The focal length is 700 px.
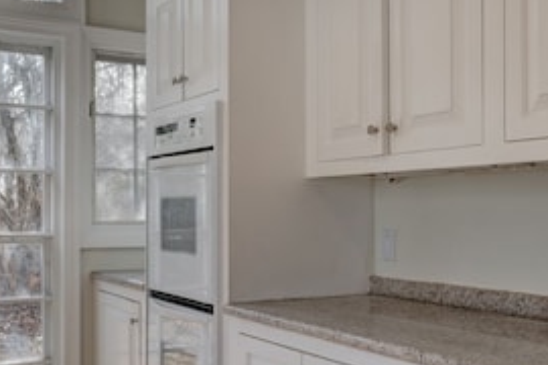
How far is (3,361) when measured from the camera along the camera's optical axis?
3.28 m

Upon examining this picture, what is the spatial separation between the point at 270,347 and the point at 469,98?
0.91 meters

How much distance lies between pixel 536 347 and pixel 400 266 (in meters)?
0.92

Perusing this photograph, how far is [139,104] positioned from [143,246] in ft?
2.48

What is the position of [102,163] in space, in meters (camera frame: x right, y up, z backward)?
(-0.89, 0.10, -3.53)

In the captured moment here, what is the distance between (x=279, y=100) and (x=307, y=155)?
219 mm

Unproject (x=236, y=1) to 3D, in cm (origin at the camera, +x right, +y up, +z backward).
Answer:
(-13, 62, -239)

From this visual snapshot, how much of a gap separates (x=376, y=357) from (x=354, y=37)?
1069mm

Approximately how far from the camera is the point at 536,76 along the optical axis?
1.73 m

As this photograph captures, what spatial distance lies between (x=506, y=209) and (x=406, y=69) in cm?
52

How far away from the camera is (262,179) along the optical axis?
7.90ft

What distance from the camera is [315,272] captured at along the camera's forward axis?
2.52m

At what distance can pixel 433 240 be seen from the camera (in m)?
2.43

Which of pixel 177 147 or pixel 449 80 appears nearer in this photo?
pixel 449 80

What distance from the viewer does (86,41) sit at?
346 centimetres

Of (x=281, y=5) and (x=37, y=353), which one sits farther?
(x=37, y=353)

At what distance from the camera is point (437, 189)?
95.5 inches

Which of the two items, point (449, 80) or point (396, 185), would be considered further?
point (396, 185)

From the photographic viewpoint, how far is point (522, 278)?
2.12 metres

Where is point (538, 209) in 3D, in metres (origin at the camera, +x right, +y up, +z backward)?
(0.75, -0.08, -2.09)

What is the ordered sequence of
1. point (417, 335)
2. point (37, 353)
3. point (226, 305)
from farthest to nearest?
point (37, 353), point (226, 305), point (417, 335)

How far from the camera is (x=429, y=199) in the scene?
8.04 feet

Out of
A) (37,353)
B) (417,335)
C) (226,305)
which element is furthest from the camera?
(37,353)
